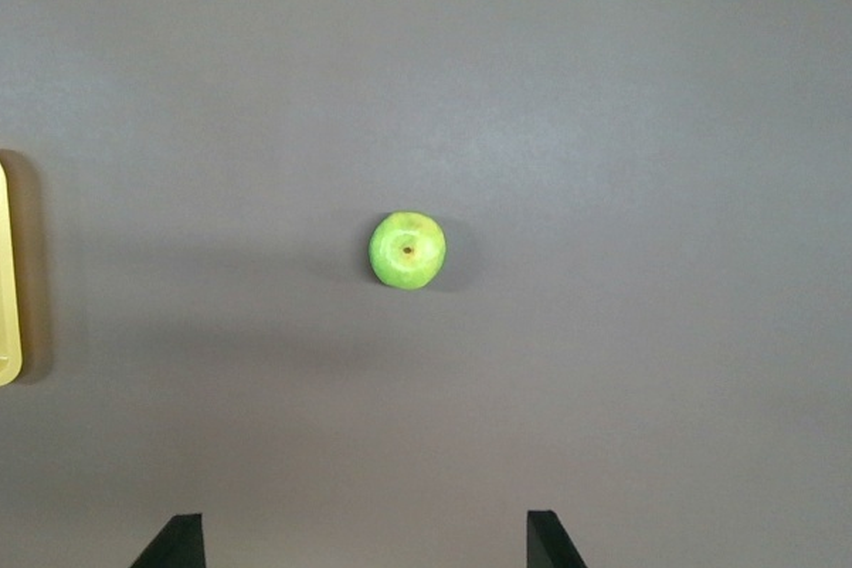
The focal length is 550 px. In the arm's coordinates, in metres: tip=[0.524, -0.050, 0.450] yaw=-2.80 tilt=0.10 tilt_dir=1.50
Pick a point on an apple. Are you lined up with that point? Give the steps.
Apple: at (406, 250)
Going straight down, the gripper lands at: (403, 293)
Offset right in the picture ≈ 0.005 m
Offset up in the picture ≈ 0.051 m
Picture right, in the arm's axes = (cos(yaw), sin(yaw)) = (cos(-2.80), sin(-2.80)) = (-0.942, -0.335)
Picture up, in the arm's axes = (-sin(yaw), cos(yaw)) = (0.335, -0.942)
Move = offset right * picture right + offset up * picture up = 0.005 * (-0.942, -0.335) + 0.051 * (0.335, -0.942) = (0.012, -0.050) m
New position = tip + move = (0.524, -0.050) + (0.012, -0.050) = (0.536, -0.100) m
Length of the move = sqrt(0.012^2 + (-0.050)^2) = 0.051 m
Lined up (within 0.02 m)? 0.051 >= 0.02, so no
